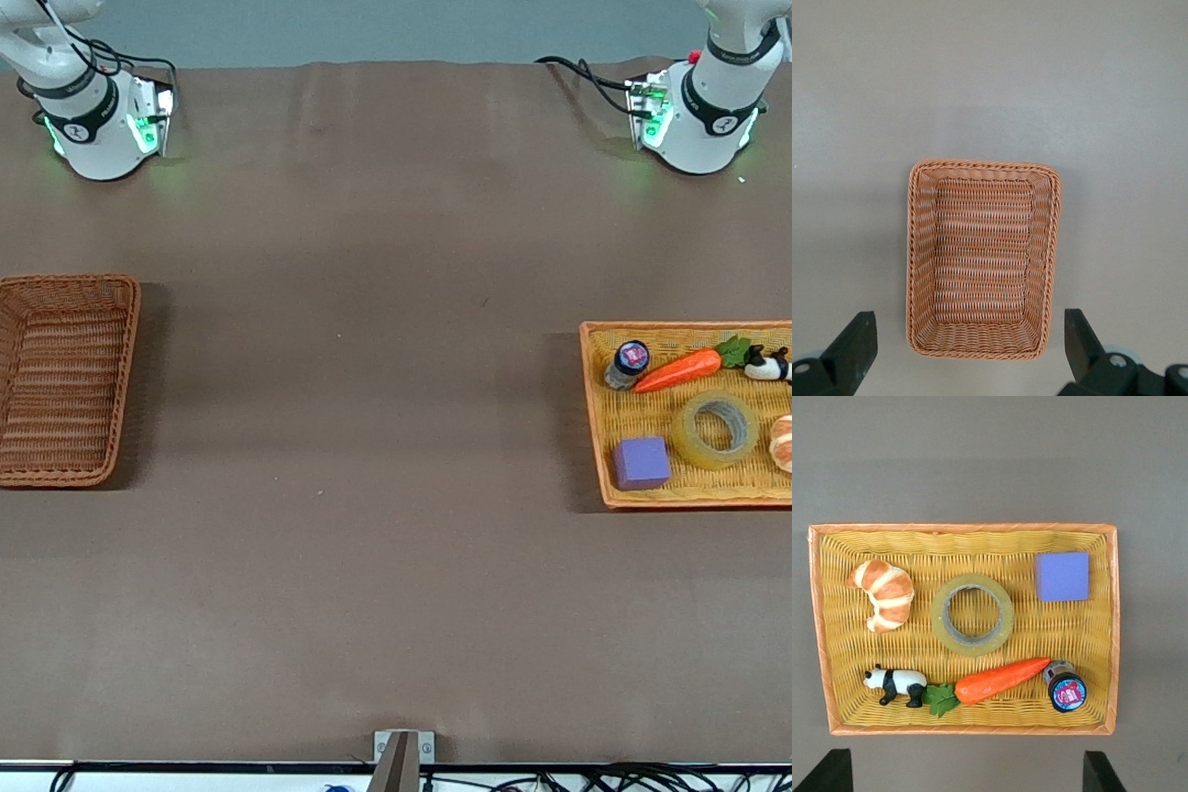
fingertips to the tape at [971, 613] ... 41.9 centimeters
TCP to the yellow tray at [964, 730] along tool axis ... 36.5 centimeters
L/R of the yellow tray at [964, 730] w.r.t. gripper ... left
